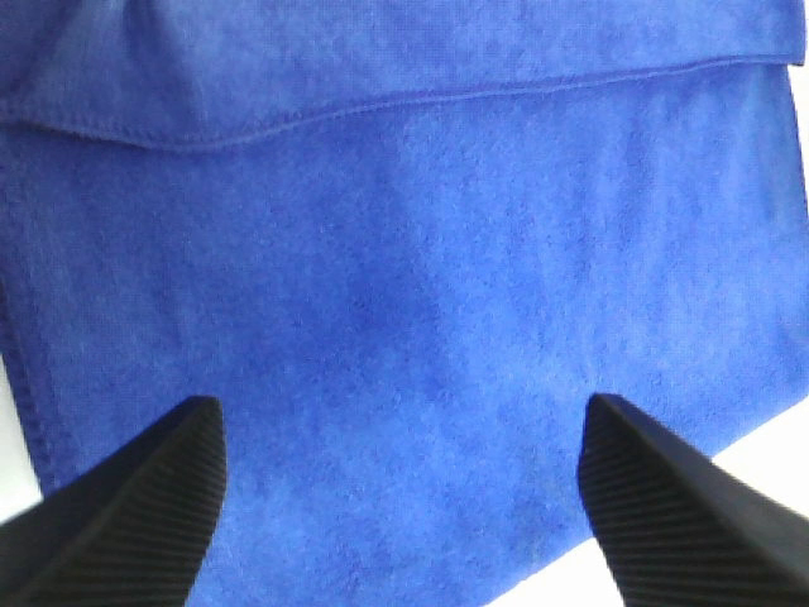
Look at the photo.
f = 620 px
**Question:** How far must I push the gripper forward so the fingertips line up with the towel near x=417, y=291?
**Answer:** Roughly 3.1 in

